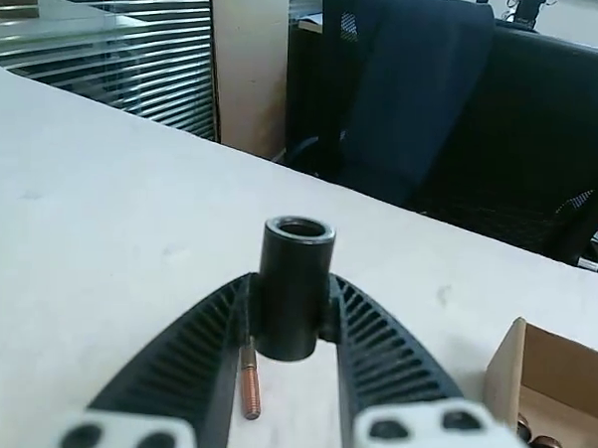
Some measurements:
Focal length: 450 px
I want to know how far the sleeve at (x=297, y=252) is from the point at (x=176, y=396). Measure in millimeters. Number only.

44

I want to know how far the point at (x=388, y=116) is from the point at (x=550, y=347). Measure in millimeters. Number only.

316

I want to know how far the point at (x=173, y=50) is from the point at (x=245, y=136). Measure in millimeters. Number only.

432

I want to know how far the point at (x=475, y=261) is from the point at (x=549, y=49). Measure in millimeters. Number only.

231

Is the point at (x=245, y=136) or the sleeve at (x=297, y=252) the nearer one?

sleeve at (x=297, y=252)

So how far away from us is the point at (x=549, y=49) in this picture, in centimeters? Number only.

45.1

